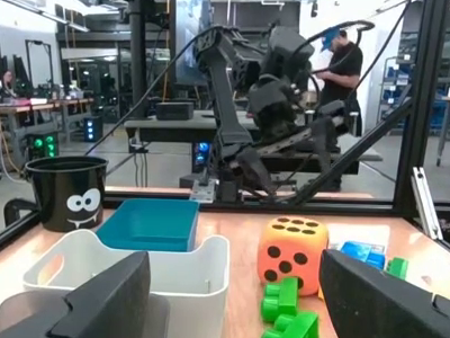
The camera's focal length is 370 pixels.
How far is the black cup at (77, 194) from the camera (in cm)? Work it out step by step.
Actual span ≈ 10.4 cm
Edge pixels: (35, 194), (104, 194)
Apparent span = 104 − 35 = 69 px
Distance = focal length × actual span ÷ apparent span = 370 × 10.4 ÷ 69 = 55.8 cm
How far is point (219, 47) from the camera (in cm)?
74.3
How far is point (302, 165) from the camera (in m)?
1.037
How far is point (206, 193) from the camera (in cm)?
81.0
